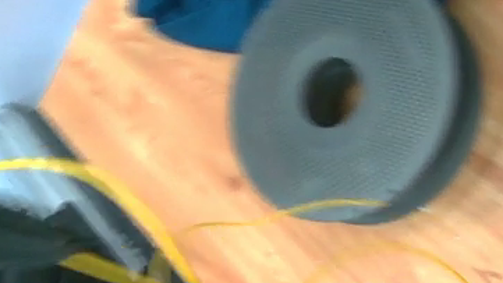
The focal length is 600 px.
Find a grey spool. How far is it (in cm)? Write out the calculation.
Position in the image: (353, 27)
Opposite edges: (234, 82), (479, 103)
Size in pixels = √((479 − 234)² + (103 − 82)²) = 246 px
Actual size ≈ 20.2 cm
Depth = focal length × actual size ÷ size in pixels = 600 × 20.2 ÷ 246 = 49.3 cm
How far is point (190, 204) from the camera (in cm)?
62.8
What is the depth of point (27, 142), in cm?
79.9
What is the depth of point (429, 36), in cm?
41.6
